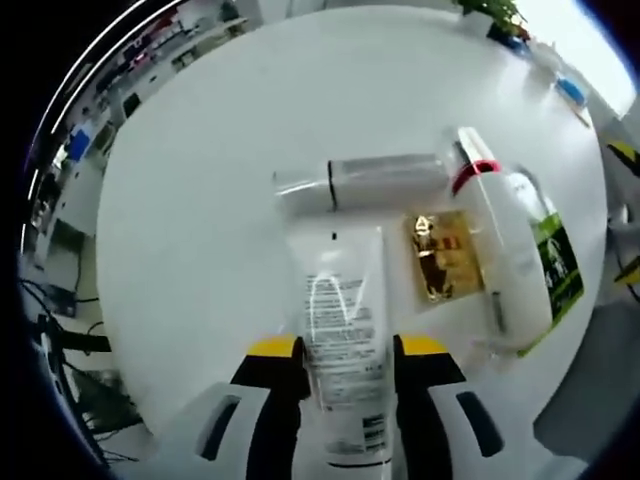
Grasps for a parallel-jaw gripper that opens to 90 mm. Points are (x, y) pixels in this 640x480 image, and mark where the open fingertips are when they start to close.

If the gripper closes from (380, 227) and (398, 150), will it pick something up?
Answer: Yes

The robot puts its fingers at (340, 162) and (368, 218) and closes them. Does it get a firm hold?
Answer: Yes

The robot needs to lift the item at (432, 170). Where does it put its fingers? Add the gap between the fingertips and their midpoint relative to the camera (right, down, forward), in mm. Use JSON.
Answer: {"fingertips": [[368, 153], [388, 227]], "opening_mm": 66, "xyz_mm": [27, -44, 149]}

